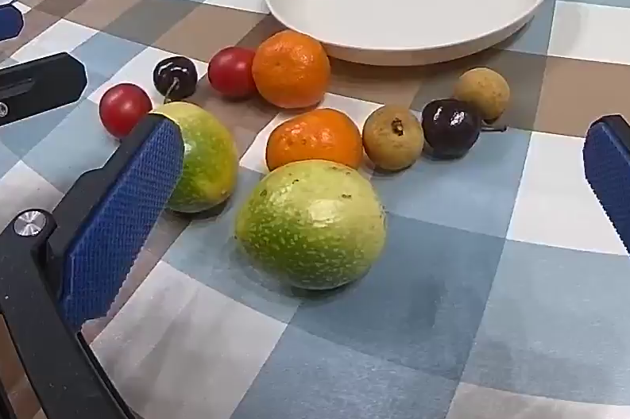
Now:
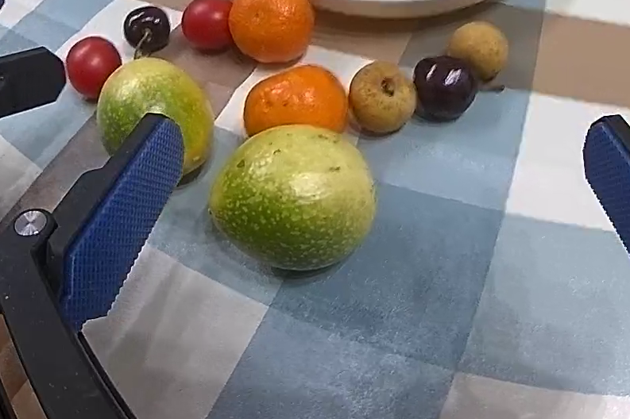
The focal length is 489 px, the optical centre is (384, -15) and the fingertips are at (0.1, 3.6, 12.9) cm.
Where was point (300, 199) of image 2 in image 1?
[316, 222]
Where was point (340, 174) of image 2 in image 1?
[352, 200]
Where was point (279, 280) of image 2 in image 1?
[298, 300]
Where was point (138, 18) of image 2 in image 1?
[167, 68]
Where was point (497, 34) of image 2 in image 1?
[500, 78]
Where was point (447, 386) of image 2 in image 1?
[451, 395]
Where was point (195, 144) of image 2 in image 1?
[221, 178]
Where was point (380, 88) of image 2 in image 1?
[391, 128]
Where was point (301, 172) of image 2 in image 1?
[317, 199]
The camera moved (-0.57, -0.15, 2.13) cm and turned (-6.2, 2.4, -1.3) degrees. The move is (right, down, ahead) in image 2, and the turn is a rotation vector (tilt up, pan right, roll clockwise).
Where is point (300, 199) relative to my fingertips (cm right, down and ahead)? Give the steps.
Match in image 1: (316, 222)
Lens distortion: too large to triangulate
Depth: about 13.1 cm
Right of the camera: about -2.4 cm
Down from the camera: about 6.2 cm
From the fingertips = (right, down, depth) - fingertips = (-2.4, 6.2, 13.1) - (0.1, 3.6, 12.9) = (-2.5, 2.6, 0.2) cm
If I closed now, would that point be between the fingertips? no
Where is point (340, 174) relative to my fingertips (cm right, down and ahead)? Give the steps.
Match in image 1: (352, 200)
Lens distortion: too large to triangulate
Depth: about 13.8 cm
Right of the camera: about -1.3 cm
Down from the camera: about 5.7 cm
From the fingertips = (right, down, depth) - fingertips = (-1.3, 5.7, 13.8) - (0.1, 3.6, 12.9) = (-1.4, 2.1, 0.9) cm
If I closed now, would that point be between the fingertips? no
